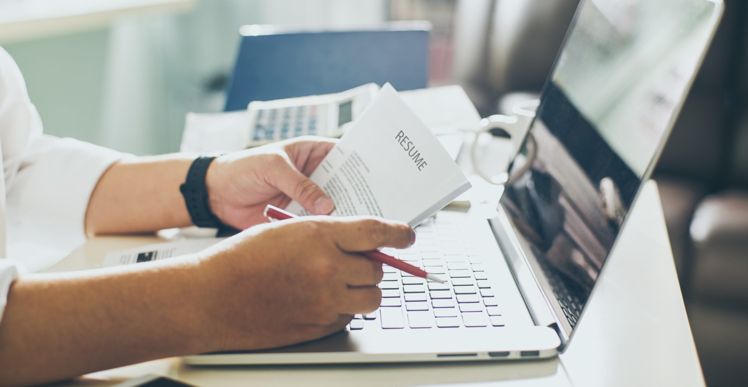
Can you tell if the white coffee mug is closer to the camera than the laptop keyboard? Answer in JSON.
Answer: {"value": false}
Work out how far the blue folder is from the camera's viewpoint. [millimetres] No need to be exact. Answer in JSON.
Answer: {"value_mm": 1091}
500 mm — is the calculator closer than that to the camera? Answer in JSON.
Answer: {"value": false}
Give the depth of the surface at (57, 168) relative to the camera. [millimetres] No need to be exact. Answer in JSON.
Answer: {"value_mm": 715}
